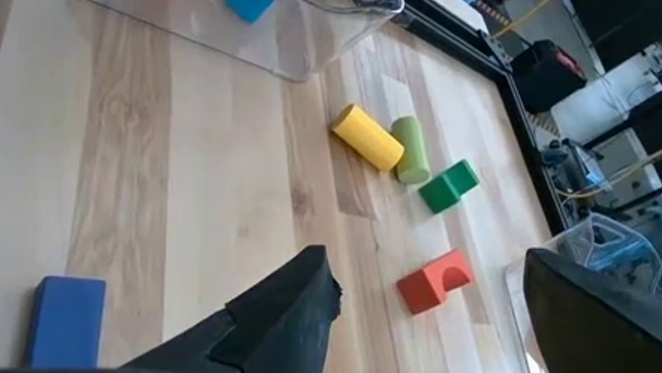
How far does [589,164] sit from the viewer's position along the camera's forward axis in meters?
3.057

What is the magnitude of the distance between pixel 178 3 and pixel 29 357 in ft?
0.745

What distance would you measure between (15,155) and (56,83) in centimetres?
5.2

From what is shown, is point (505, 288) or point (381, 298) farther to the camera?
point (505, 288)

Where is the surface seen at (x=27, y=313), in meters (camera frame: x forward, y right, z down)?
(0.229, -0.130, 0.055)

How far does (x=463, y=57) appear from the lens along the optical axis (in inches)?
26.49

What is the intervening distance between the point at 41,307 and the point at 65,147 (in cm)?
9.1

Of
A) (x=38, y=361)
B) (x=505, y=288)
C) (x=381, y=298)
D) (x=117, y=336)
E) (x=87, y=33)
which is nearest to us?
(x=38, y=361)

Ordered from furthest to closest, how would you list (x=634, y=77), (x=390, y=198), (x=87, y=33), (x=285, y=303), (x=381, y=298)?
(x=634, y=77) > (x=390, y=198) > (x=381, y=298) > (x=87, y=33) > (x=285, y=303)

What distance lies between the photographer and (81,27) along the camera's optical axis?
315 millimetres

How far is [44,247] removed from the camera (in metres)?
0.245

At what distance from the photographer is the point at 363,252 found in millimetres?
374

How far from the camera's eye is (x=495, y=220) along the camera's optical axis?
0.526 metres

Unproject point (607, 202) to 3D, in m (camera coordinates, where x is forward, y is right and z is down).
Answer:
(3.048, 1.841, 0.111)

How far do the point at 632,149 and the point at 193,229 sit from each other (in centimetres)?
350.1

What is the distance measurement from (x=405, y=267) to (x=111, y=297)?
221 millimetres

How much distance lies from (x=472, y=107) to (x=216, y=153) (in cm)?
40.5

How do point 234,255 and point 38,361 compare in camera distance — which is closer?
point 38,361

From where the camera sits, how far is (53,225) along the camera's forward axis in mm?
252

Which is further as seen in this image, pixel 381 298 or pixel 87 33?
pixel 381 298

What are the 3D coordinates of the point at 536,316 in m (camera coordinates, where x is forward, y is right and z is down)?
(0.096, 0.042, 0.027)

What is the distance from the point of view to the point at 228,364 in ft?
0.198

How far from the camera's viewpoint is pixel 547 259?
0.093 meters
